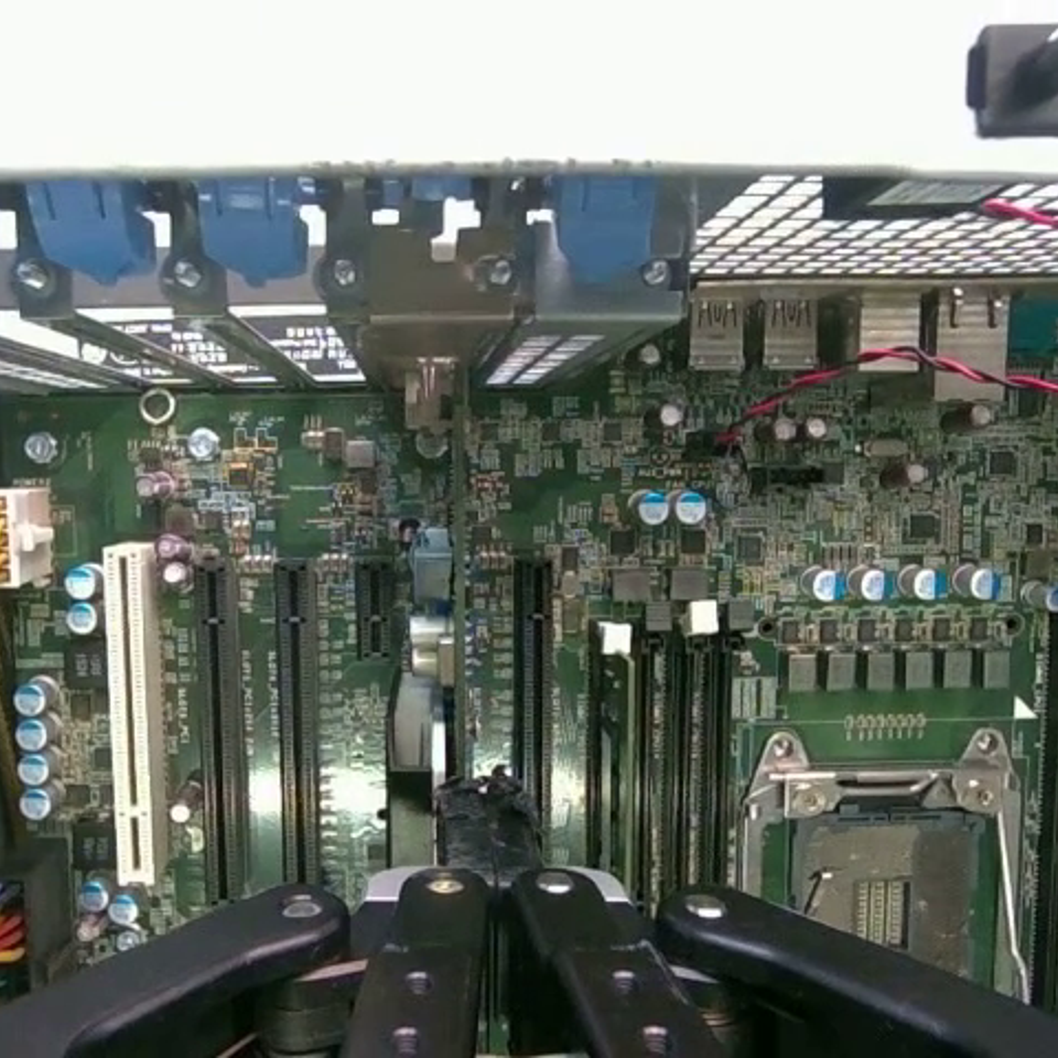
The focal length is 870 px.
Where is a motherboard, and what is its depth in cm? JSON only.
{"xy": [746, 644], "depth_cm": 22.8}
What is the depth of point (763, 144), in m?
0.073
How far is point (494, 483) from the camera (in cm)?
22.4
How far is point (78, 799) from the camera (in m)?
0.227
